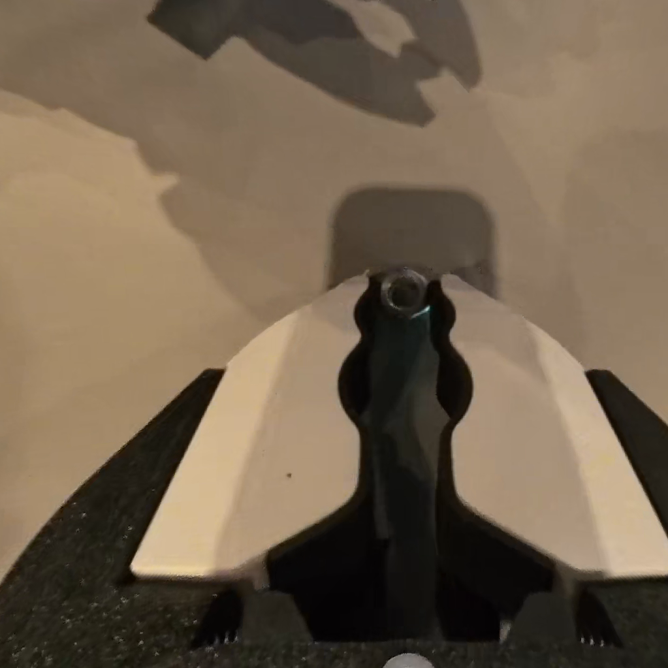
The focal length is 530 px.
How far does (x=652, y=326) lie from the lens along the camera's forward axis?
0.479 ft

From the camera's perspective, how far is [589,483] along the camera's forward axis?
0.068m

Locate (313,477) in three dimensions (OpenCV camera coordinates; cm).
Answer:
(-0.2, 2.0, 7.5)

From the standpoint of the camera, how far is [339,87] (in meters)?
0.164

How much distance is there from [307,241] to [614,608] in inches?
4.75

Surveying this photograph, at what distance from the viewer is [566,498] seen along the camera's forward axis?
0.220 feet

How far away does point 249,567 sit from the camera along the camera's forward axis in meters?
0.065

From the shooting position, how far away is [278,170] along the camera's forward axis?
6.26 inches

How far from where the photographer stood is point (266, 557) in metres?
0.066

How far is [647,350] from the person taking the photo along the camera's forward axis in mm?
144

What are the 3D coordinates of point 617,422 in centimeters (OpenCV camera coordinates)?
(4.5, 1.4, 7.7)

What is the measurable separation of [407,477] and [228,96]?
12.4 cm

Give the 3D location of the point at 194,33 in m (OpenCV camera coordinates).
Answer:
(-0.041, -0.093, 0.169)

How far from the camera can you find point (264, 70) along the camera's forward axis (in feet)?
0.545
